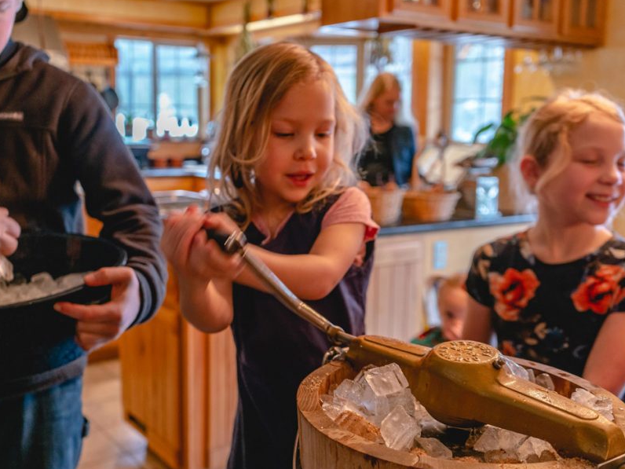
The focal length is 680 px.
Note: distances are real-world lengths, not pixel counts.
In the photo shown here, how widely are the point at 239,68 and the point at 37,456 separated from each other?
713 millimetres

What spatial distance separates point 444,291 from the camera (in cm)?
206

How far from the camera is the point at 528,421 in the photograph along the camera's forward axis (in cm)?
61

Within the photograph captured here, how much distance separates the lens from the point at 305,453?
2.17 feet

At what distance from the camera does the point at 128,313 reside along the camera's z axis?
3.54 feet

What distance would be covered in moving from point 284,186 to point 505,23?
8.61 feet

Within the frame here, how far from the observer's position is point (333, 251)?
104cm

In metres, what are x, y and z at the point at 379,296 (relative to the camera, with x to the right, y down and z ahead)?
(0.30, 0.27, 3.02)

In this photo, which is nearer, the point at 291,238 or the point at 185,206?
the point at 291,238

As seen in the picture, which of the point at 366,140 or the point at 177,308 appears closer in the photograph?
the point at 366,140

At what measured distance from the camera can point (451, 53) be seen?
21.8 ft

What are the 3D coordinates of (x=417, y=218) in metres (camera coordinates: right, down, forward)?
(0.49, -0.07, 3.20)

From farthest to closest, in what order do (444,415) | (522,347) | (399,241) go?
1. (399,241)
2. (522,347)
3. (444,415)

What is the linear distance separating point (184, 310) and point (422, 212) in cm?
227

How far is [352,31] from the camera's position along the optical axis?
3.16 m

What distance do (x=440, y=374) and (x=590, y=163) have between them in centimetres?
83

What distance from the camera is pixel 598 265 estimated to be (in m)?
1.29

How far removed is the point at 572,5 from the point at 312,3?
12.1ft

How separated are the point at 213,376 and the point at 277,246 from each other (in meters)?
1.53

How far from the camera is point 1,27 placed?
111 cm

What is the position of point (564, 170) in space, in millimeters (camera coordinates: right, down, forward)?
(489, -125, 1344)

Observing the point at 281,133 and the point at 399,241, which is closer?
the point at 281,133

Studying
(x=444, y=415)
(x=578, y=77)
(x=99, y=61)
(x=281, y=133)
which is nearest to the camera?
(x=444, y=415)
